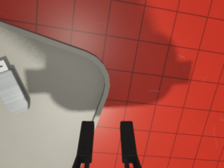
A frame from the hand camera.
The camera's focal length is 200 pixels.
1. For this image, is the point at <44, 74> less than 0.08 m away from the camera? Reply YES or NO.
NO.
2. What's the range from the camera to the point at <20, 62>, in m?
~0.165 m.
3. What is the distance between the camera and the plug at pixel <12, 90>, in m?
~0.162 m.
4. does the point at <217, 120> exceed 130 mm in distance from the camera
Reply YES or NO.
YES.
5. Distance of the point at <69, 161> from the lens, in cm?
~19.6 cm.
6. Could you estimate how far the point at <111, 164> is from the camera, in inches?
~8.1 in.
